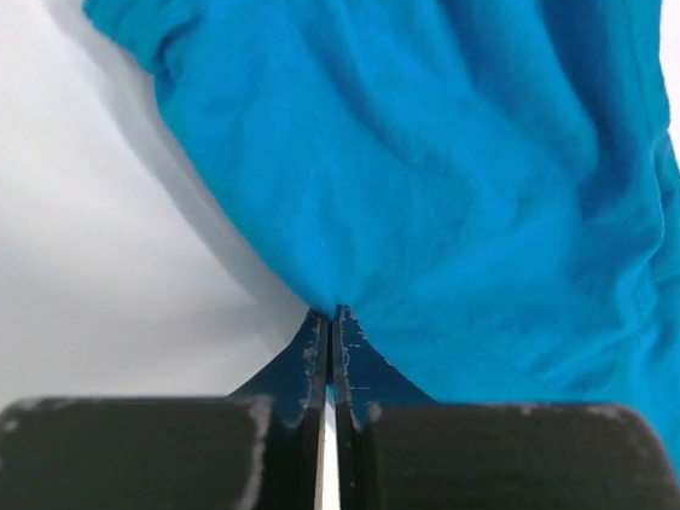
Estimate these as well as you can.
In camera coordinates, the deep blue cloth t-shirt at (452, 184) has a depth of 6.1 in.
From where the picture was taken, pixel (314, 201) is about 5.4 in away.
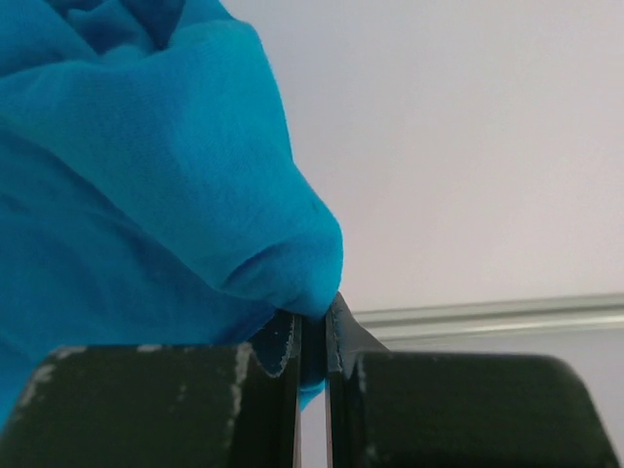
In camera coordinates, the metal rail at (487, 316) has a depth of 17.1 in.
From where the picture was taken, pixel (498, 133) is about 12.2 in away.
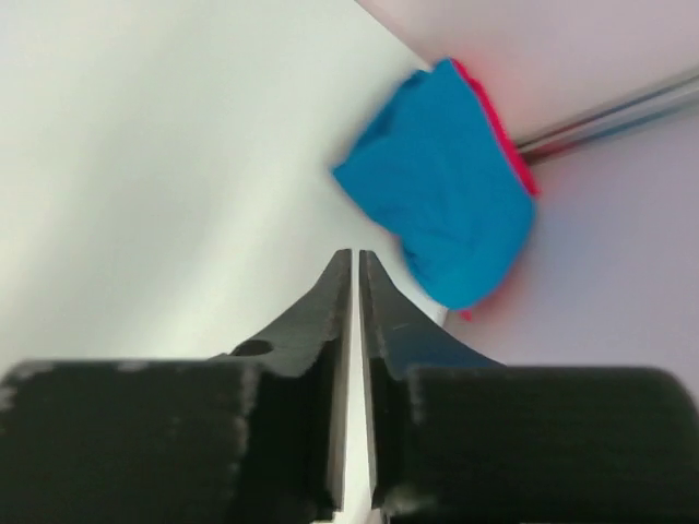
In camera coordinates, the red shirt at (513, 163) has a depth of 19.6 in.
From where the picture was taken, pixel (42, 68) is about 13.6 in away.
